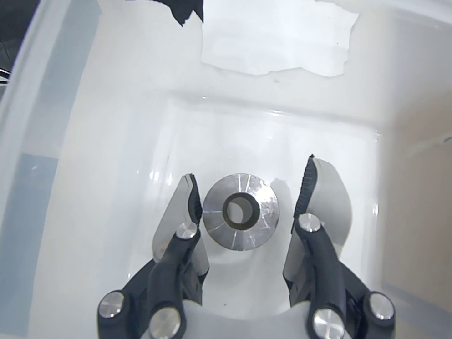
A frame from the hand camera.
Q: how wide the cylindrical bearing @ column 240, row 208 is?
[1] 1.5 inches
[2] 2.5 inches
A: 1
